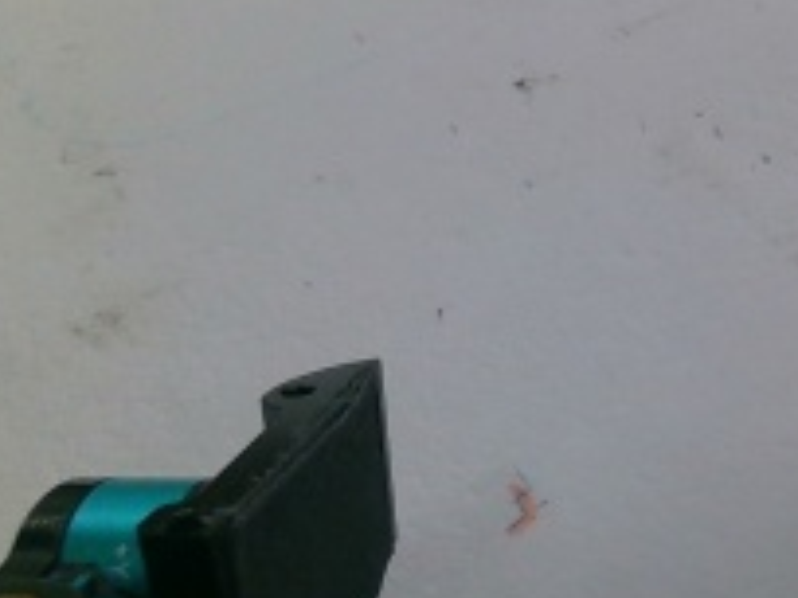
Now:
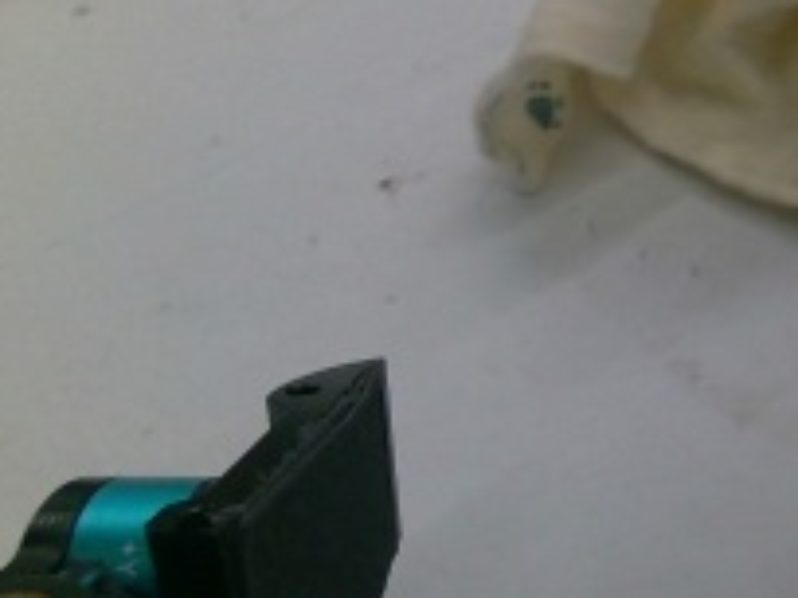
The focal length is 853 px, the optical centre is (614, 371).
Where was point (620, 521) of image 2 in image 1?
[749, 388]
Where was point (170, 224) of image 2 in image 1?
[319, 108]
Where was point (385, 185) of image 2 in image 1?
[520, 85]
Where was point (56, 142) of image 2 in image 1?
[210, 31]
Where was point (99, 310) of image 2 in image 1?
[258, 179]
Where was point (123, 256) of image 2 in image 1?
[277, 133]
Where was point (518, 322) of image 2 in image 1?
[649, 210]
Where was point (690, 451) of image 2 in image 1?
out of view
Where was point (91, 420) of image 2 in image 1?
[256, 272]
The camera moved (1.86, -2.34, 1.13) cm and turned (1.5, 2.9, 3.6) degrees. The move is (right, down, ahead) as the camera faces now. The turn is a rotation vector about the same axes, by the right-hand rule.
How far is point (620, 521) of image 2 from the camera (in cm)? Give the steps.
Same point in image 1: (749, 388)
Lens distortion: small
Without the rotation = (749, 388) rotated by (-1.5, -2.9, -3.6) degrees = (707, 403)
Disparity in y = 403 − 521 = -118 px
Pixels from centre = 403 − 371 = 32 px
Depth = (focal length × move down − pixels from centre × move ahead) / disparity = (853 × (-2.34) − 32 × 1.13) / (-118) = (-1996.02 − 36.16) / (-118) = -2032.18 / (-118) = 17.2 cm
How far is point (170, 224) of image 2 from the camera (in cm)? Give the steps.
Same point in image 1: (319, 108)
Lens distortion: small
Without the rotation = (319, 108) rotated by (-1.5, -2.9, -3.6) degrees = (257, 148)
Disparity in x = 257 − 170 = 87 px
Pixels from centre = 257 − 614 = -357 px
Depth = (focal length × move right − pixels from centre × move ahead) / disparity = (853 × 1.86 − (-357) × 1.13) / 87 = (1586.58 − (-403.41)) / 87 = 1989.99 / 87 = 22.9 cm
